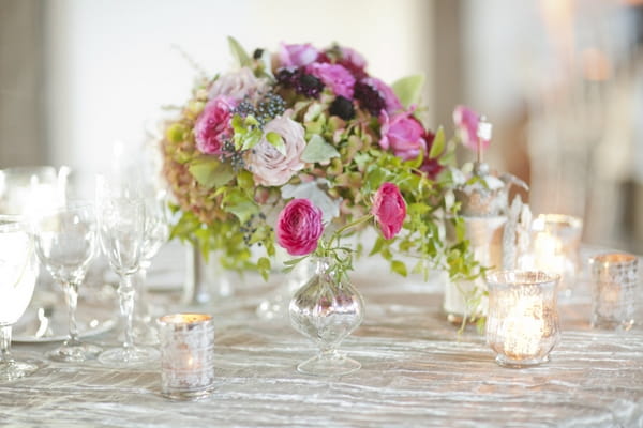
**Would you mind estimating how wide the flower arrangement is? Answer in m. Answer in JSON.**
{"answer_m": 0.33}

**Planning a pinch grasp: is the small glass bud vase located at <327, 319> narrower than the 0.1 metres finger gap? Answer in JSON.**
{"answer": true}

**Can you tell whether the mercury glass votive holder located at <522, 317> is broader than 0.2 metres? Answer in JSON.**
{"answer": false}

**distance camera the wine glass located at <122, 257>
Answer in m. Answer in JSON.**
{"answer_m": 1.48}

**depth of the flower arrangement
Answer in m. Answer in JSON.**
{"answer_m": 1.50}

